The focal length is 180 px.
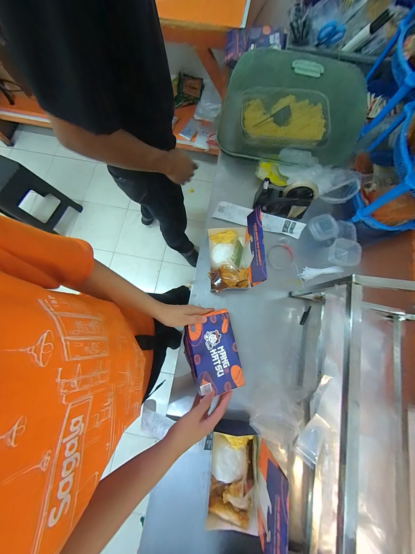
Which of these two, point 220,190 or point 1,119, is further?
point 1,119

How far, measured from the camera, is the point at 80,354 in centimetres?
19.0

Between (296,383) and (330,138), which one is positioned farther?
(330,138)

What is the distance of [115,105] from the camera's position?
1.796 feet

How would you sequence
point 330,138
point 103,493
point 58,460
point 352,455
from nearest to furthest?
point 58,460, point 352,455, point 103,493, point 330,138

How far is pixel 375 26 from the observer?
0.519 meters

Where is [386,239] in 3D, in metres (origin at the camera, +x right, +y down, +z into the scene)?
(0.597, -0.125, 0.585)

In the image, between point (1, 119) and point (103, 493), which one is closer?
point (103, 493)

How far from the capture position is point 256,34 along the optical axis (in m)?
0.637

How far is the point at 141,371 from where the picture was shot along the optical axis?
0.295 m

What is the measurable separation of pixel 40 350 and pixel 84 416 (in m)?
0.093

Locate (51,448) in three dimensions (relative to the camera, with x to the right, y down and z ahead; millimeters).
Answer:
(-143, 157, 160)

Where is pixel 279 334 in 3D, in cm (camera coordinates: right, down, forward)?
(21.2, 16.9, 51.8)

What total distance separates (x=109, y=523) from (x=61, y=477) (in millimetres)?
192

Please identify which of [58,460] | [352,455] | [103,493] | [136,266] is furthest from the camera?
[136,266]

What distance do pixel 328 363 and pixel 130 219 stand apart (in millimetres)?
1560

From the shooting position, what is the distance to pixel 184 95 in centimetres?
130.9

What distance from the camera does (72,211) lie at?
1432 mm

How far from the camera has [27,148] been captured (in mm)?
1575

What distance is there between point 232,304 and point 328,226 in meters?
0.388

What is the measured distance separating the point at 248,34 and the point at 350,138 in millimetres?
582

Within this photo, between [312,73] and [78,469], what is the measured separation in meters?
0.909

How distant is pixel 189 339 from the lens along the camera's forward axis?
1.349 ft
